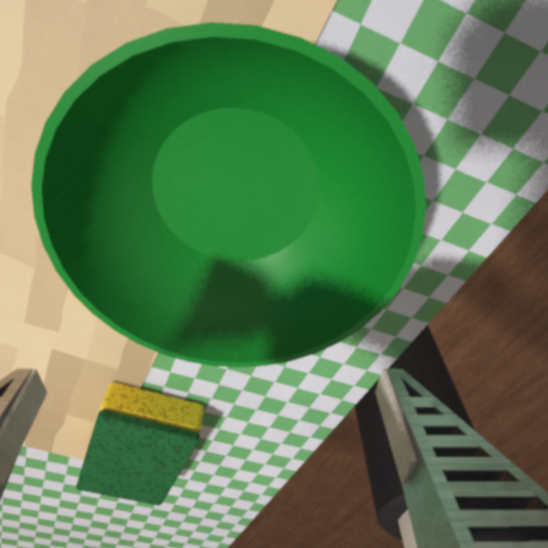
How far apart, point to point, are the spot at (x=533, y=459) and the bowl at (x=228, y=195)?
A: 852cm B: 95cm C: 410cm D: 198cm
D
Determine whether the sponge at (x=139, y=444) is positioned at a distance of less than 13cm from the camera.
A: Yes B: No
B
which is deeper the spot at (x=23, y=283) or the bowl at (x=228, y=195)
A: the bowl at (x=228, y=195) B: the spot at (x=23, y=283)
B
I'm trying to figure out how much farther back the spot at (x=533, y=459) is than the spot at (x=332, y=112). Any idea?
A: 320cm B: 154cm
B
If I'm looking through this camera, how far away is the spot at (x=288, y=20)?
A: 13cm B: 7cm C: 24cm
A
From this vantage point, how far off is the spot at (x=326, y=60)?
A: 10cm B: 5cm C: 37cm D: 19cm
A
What's the camera depth reading for the spot at (x=357, y=516)?
A: 198cm B: 102cm
A
